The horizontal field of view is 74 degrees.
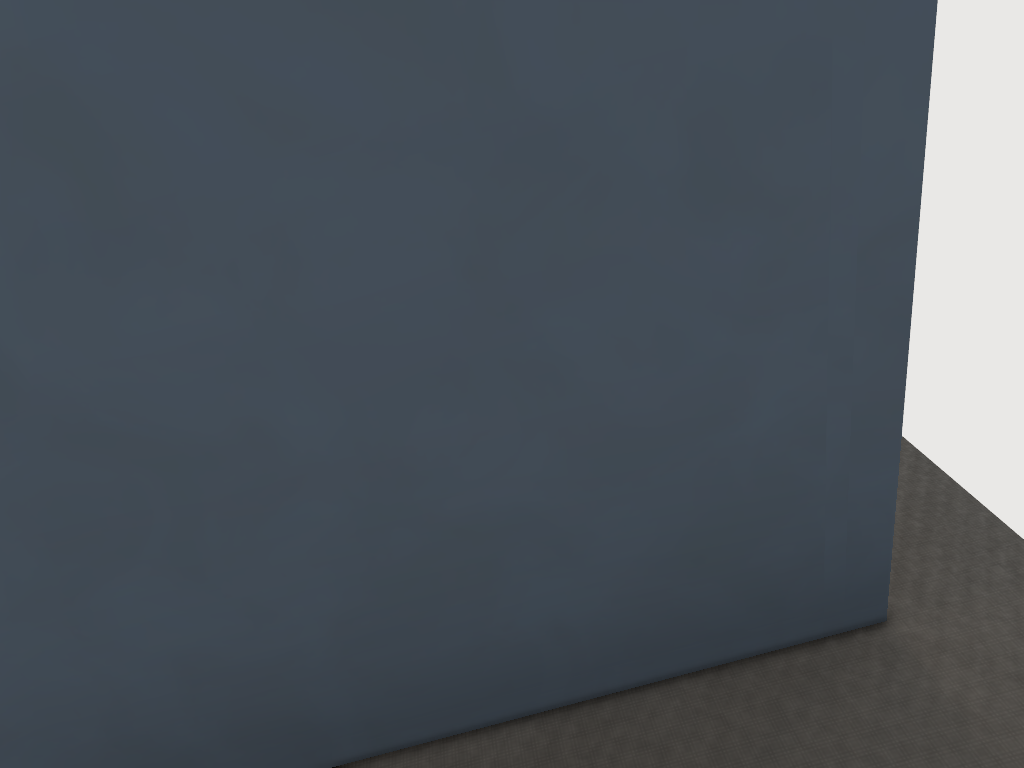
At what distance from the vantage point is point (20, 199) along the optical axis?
1.064m

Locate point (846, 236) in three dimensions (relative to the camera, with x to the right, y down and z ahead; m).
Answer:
(0.629, -0.278, 1.280)

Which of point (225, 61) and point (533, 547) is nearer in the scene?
point (225, 61)

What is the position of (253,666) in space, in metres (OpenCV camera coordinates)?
(-0.609, 0.666, 1.603)

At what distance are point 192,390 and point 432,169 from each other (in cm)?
60.0

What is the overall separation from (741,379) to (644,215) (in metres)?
0.421

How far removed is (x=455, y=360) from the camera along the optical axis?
129.5 centimetres

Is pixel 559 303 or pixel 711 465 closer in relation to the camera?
pixel 559 303

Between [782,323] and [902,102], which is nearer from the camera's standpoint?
[902,102]

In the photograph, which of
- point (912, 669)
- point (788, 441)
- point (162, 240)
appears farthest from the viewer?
point (912, 669)

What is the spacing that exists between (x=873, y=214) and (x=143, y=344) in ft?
4.418

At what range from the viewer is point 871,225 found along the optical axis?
1.276 metres

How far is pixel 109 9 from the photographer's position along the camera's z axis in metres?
0.963

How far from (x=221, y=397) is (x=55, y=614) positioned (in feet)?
2.183

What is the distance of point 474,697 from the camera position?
1.759 meters

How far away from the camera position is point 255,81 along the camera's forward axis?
1.029m

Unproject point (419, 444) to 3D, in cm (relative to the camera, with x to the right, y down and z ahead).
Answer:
(-18.7, 12.2, 137.3)

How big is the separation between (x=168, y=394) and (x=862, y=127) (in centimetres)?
132.8

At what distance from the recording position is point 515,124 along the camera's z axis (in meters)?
1.108

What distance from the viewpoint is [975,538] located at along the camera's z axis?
2000mm

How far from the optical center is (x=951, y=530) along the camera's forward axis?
204.3 cm

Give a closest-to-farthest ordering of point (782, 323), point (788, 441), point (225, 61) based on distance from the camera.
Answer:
1. point (225, 61)
2. point (782, 323)
3. point (788, 441)

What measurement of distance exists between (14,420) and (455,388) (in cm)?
80.0
